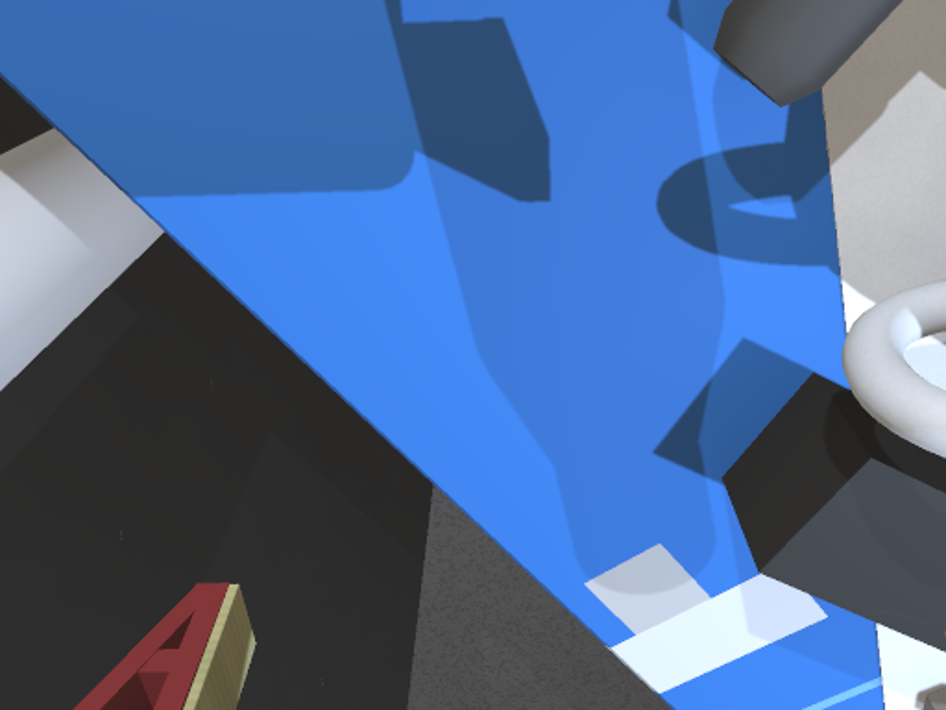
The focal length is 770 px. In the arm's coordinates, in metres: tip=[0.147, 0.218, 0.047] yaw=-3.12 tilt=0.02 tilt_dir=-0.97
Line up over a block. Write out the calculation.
Block: pixel (847, 511)
Where the gripper would land: (554, 301)
Offset right in the picture ≈ 0.058 m
Offset up in the picture ≈ -0.034 m
Picture right, in the arm's axes = (cos(yaw), sin(yaw)) = (cos(-3.12), sin(-3.12)) = (-1.000, -0.022)
Picture up, in the arm's axes = (-sin(yaw), cos(yaw)) = (0.022, -1.000)
Move = offset right · picture right + offset up · picture up = 0.058 · (-1.000, -0.022) + (-0.034) · (0.022, -1.000) = (-0.059, 0.033) m
New position = tip + move = (0.147, 0.218) + (-0.059, 0.033) = (0.088, 0.251) m
Distance to move = √((-0.059)² + 0.033²) = 0.068 m
Lined up before moving (within 0.02 m)? 0.068 ≥ 0.02, so no
